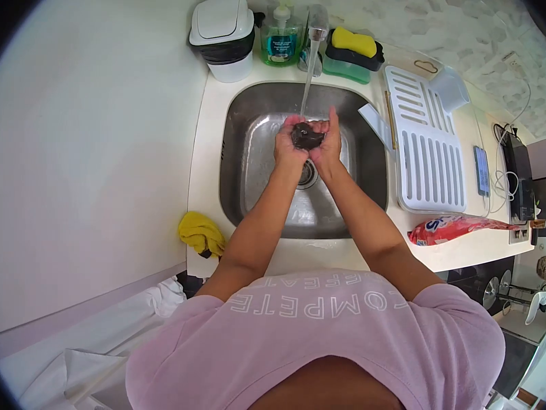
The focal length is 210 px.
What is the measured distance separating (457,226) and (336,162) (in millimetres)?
267

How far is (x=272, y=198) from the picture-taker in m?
0.370

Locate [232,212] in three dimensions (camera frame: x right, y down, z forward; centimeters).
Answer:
(-11.9, 2.1, 60.2)

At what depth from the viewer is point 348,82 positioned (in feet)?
1.533

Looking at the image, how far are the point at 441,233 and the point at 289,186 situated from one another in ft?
1.036

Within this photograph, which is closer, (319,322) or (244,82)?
(319,322)

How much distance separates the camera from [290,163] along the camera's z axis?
39.0cm

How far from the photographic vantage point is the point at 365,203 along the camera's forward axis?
0.343 m

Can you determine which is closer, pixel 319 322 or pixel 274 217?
pixel 319 322

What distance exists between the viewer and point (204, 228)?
1.243 ft

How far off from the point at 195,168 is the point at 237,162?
0.200 m

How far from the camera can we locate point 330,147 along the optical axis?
15.56 inches

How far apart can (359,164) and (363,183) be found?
0.059m

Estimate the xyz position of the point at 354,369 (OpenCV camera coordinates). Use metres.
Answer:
(0.058, 0.119, 0.109)

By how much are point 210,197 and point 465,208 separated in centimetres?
63.6

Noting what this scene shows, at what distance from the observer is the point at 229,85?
0.448 metres

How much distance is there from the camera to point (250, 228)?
1.180 ft

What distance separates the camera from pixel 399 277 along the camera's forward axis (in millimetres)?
227

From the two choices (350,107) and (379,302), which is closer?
(379,302)

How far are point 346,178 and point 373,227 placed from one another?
4.27 inches

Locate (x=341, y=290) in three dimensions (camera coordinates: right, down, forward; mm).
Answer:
(76, 94, 212)

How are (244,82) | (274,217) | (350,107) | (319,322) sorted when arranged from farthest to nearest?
1. (350,107)
2. (244,82)
3. (274,217)
4. (319,322)

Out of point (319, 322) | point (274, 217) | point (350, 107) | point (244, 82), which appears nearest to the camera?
point (319, 322)
